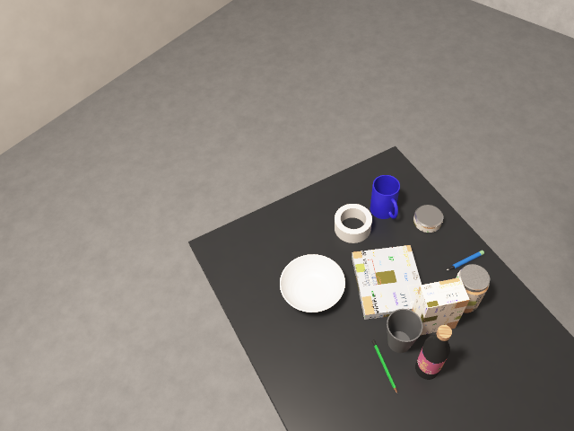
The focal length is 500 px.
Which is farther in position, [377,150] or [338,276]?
[377,150]

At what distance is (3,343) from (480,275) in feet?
6.754

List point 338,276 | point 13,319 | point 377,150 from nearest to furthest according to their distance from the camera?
1. point 338,276
2. point 13,319
3. point 377,150

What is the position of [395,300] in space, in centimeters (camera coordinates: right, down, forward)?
(29.2, 22.7, 132.2)

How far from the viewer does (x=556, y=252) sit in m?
2.346

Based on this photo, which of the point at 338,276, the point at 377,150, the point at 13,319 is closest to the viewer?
the point at 338,276

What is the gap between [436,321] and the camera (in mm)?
1236

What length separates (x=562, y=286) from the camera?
7.345 ft

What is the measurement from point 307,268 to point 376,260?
0.643 ft

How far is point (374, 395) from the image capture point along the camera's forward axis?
121.0 centimetres

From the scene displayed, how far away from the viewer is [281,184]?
270.5 cm

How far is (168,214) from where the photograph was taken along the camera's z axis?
8.644 feet

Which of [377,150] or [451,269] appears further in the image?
[377,150]

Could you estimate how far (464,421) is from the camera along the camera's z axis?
1159 millimetres

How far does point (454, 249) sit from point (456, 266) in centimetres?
6.5

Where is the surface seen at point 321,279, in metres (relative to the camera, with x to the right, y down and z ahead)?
(0.098, 0.181, 1.405)

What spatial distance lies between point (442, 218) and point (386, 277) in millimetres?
266

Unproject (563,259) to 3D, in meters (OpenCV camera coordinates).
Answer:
(1.322, 0.208, 2.323)

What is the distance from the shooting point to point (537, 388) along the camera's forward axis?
1.190m

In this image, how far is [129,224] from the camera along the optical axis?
2613 mm

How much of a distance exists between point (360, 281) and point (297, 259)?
0.613 ft

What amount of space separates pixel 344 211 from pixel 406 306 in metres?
0.343
